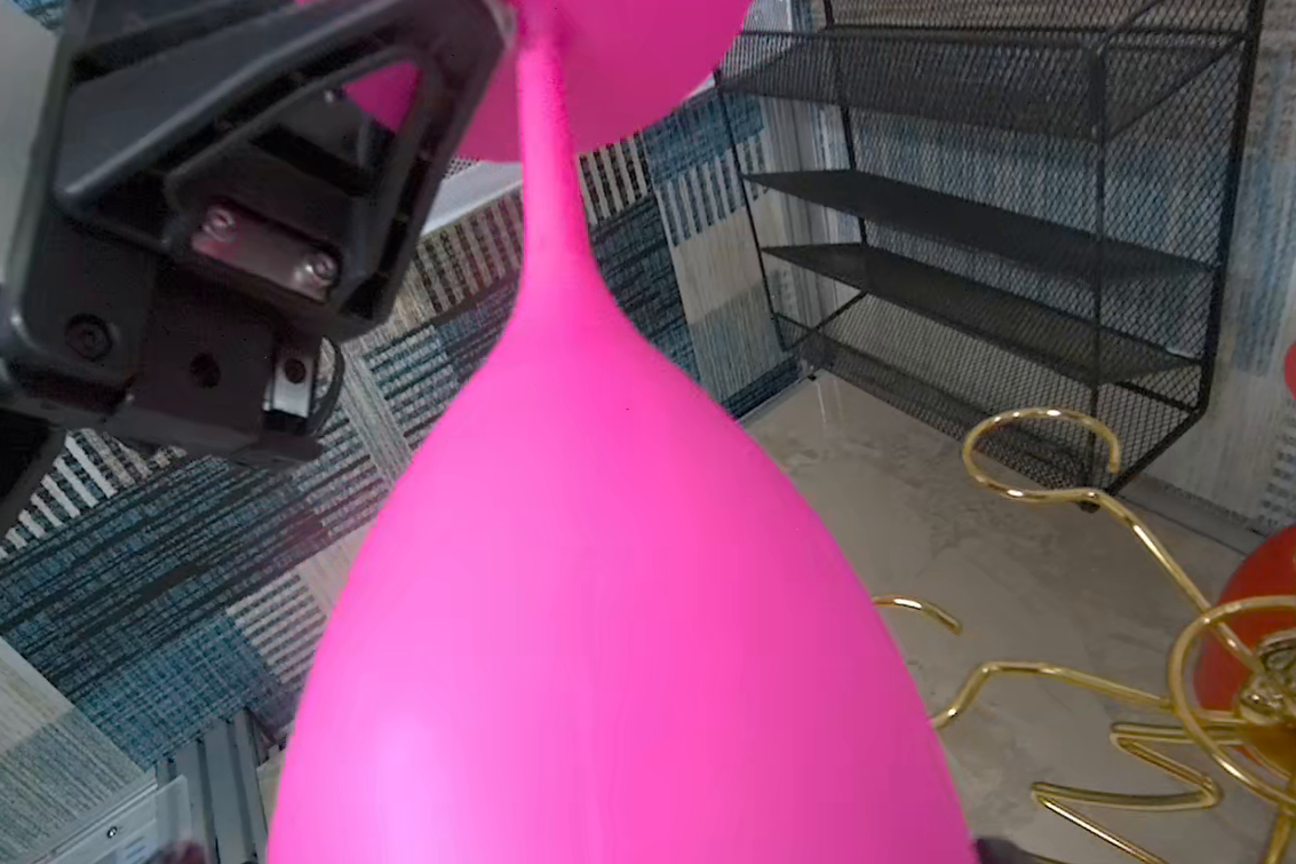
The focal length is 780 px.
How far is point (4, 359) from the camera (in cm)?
13.6
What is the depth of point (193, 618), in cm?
70.6
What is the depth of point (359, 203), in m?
0.163
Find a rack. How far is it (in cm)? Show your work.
Location: (990, 165)
Edge pixels: (730, 144), (1233, 212)
Apparent span = sqrt((1233 - 730)^2 + (212 - 144)^2) = 508 px
True span ≈ 43.6 cm
Distance from the camera = focal length * true span / apparent span = 780 * 43.6 / 508 = 66.9 cm
